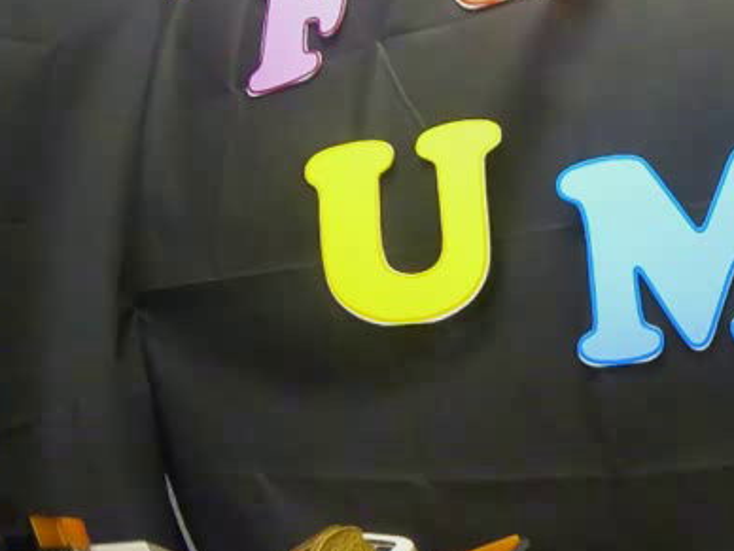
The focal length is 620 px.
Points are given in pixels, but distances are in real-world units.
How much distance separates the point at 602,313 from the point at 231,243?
66.4cm

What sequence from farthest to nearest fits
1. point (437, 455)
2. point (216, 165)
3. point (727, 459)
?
1. point (216, 165)
2. point (437, 455)
3. point (727, 459)

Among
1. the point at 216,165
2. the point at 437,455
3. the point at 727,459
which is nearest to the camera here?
the point at 727,459

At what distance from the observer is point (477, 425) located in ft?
2.827

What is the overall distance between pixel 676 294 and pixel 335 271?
20.61 inches

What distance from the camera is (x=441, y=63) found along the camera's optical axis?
929mm

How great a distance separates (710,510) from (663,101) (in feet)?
2.130

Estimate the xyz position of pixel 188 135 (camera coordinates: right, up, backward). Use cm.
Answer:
(-37.8, 28.8, -114.3)

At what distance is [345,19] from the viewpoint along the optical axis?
104.6cm

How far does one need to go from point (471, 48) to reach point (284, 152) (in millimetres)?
376

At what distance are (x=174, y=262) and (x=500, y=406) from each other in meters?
0.666

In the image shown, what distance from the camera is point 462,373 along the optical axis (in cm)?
87.6

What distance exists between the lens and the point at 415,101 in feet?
3.104

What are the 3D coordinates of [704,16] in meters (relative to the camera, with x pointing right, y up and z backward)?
(0.437, 0.435, -0.710)

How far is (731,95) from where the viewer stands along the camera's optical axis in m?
0.683

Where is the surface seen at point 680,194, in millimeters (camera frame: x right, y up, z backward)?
(400, 125, -715)

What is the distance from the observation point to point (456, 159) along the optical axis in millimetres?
892

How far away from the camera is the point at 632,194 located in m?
0.748

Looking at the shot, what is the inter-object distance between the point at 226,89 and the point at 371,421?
730 mm

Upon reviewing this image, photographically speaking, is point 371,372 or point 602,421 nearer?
point 602,421

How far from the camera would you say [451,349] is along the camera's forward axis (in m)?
0.887

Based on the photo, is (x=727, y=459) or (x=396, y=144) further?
(x=396, y=144)

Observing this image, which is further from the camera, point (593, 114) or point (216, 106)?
point (216, 106)
